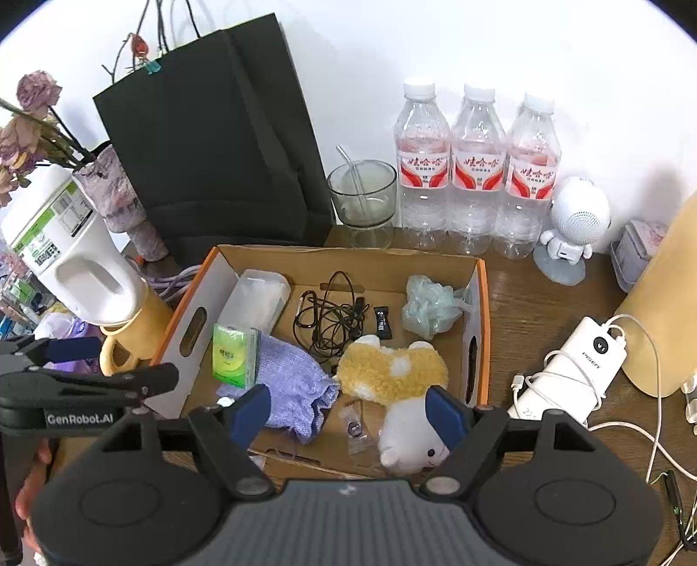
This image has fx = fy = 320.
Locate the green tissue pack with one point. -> (233, 355)
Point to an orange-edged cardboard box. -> (482, 305)
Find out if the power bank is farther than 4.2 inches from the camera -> Yes.
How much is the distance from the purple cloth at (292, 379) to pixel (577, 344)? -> About 11.9 inches.
